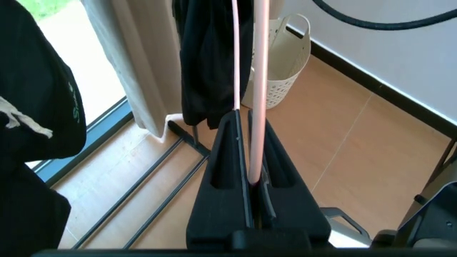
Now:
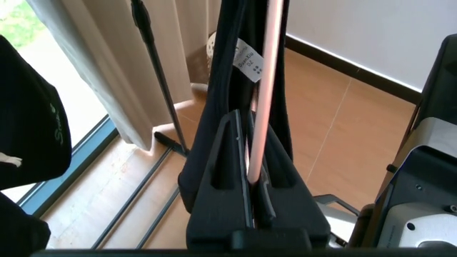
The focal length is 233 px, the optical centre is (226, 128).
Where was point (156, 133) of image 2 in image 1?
[169, 122]
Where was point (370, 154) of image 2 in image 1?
[381, 173]
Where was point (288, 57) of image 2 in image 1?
[311, 63]
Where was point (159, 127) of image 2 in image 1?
[173, 116]
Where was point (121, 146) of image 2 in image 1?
[134, 130]
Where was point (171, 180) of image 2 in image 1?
[179, 170]
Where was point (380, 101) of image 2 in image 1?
[399, 121]
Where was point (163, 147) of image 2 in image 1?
[175, 136]
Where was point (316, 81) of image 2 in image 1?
[336, 91]
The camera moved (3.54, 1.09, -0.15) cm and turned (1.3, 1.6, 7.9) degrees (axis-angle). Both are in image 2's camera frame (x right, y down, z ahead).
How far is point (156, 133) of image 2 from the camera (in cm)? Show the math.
In image 1: (169, 122)
Lens distortion: small
Corrected for the turn = (169, 122) rotated by (-1.3, -1.6, -7.9) degrees = (162, 136)
Disparity in x = 162 − 156 = 6 px, too small to triangulate
Estimated depth ≈ 122.3 cm
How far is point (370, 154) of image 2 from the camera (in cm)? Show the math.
In image 1: (381, 173)
Lens distortion: small
Corrected for the turn = (381, 173) rotated by (-1.3, -1.6, -7.9) degrees = (377, 157)
Disparity in x = 377 − 370 = 7 px, too small to triangulate
Estimated depth ≈ 120.5 cm
